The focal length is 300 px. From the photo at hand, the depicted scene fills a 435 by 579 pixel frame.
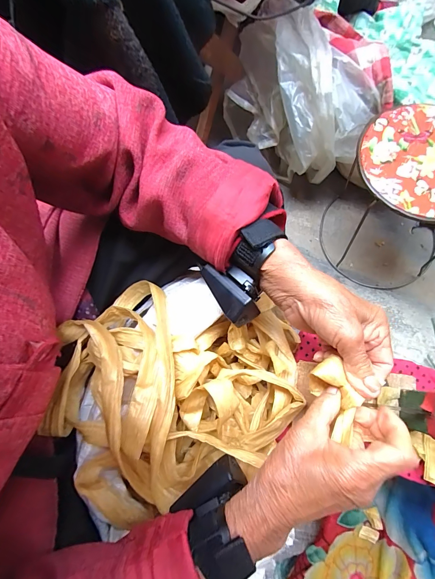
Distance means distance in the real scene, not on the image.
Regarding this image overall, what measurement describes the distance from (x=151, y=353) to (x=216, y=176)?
18.3 cm

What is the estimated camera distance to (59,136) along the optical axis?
24.0 cm

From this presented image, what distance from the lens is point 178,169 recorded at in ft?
0.912

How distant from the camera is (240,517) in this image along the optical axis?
20.4 centimetres

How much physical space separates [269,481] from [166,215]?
24.3 centimetres

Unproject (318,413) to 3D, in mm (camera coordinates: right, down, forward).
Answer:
(85, 103, 223)

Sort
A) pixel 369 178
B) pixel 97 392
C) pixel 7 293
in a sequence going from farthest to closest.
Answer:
pixel 369 178 → pixel 97 392 → pixel 7 293

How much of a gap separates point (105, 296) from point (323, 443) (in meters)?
0.300

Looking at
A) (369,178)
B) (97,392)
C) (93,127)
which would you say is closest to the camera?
(93,127)

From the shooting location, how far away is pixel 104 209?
32.4 centimetres

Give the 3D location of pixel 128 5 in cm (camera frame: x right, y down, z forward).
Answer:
(-12.3, -42.4, 51.0)

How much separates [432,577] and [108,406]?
517 mm

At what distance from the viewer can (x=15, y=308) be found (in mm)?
231

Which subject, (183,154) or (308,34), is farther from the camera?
(308,34)

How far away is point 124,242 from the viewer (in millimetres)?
377

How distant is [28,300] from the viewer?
0.242m

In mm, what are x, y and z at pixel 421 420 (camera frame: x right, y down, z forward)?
(192, 124, 238)

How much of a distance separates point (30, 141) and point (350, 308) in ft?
0.849

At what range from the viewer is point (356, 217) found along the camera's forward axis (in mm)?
862

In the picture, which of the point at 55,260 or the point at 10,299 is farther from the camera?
the point at 55,260

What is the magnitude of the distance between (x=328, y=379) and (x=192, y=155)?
229 mm

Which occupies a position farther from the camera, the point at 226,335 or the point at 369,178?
the point at 369,178

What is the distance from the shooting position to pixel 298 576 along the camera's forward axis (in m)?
0.421
